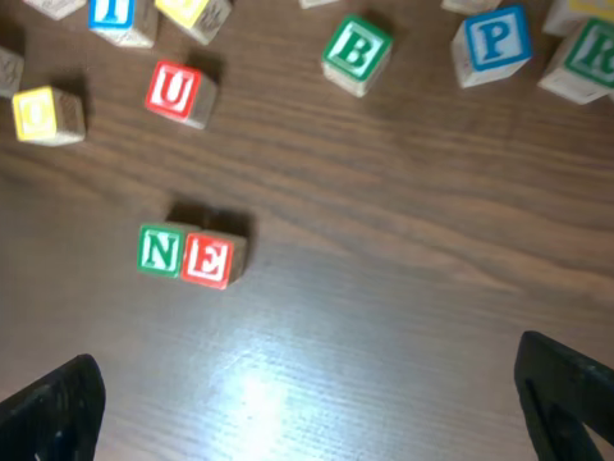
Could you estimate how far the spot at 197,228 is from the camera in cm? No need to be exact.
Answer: Approximately 28 centimeters
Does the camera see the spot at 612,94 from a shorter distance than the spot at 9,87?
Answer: Yes
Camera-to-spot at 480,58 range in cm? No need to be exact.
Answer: Approximately 22 centimeters
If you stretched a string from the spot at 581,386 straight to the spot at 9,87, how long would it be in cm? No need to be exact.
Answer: Approximately 36 centimeters
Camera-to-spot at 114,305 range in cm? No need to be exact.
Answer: Approximately 30 centimeters
